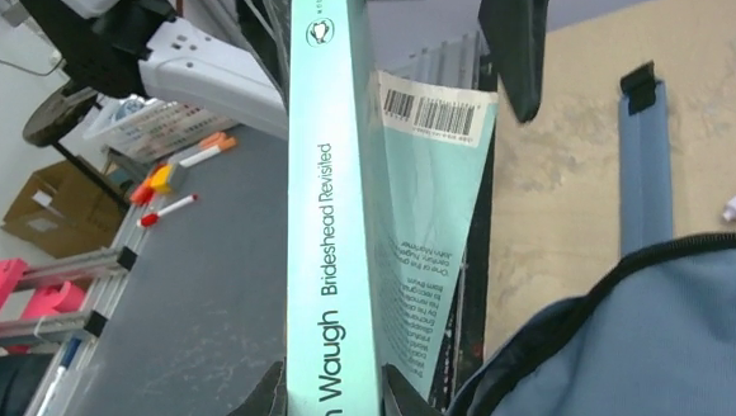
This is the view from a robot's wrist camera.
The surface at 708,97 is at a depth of 517 mm.
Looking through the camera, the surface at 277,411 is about 99 mm away.
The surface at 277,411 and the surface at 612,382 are 265 mm apart.
